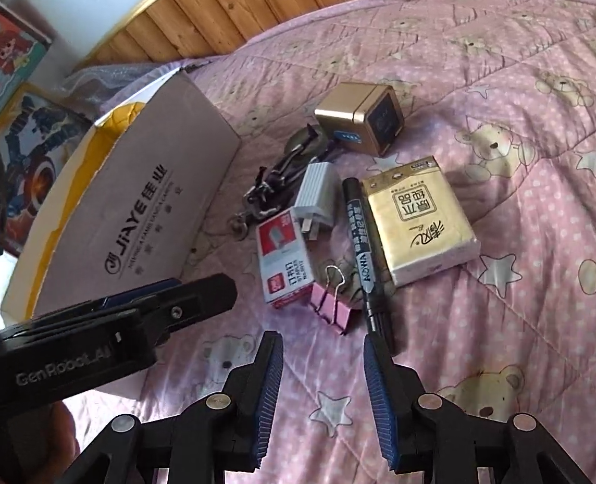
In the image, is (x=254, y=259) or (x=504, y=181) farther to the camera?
(x=254, y=259)

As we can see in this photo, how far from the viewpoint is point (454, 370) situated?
0.483ft

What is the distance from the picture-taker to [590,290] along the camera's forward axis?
123mm

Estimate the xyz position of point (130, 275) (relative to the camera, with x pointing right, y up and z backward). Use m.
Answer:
(-0.142, -0.027, -0.245)

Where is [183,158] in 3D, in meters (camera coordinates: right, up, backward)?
(-0.111, 0.081, -0.290)

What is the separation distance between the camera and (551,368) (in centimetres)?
12.0

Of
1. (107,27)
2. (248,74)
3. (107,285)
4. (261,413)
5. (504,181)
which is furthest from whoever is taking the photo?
(107,27)

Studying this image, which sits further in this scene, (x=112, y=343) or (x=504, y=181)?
(x=504, y=181)

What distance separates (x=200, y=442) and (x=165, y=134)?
271 mm

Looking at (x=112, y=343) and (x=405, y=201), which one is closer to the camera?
(x=112, y=343)

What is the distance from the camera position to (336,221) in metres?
0.238

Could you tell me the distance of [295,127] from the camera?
1.069 ft

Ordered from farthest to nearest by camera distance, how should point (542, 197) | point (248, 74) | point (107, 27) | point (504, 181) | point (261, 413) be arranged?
point (107, 27)
point (248, 74)
point (504, 181)
point (542, 197)
point (261, 413)

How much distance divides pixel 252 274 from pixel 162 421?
180mm

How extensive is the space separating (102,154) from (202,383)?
38.0cm

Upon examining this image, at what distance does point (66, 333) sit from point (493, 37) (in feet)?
1.451

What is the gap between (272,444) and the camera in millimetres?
173

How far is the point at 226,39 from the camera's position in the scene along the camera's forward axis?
1.942 feet

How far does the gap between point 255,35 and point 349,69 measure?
0.350 metres

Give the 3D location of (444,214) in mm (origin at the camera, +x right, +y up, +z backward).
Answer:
(84, 17, -172)

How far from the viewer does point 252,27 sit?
552mm

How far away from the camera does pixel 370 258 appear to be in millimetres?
197

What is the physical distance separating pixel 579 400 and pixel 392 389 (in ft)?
0.410
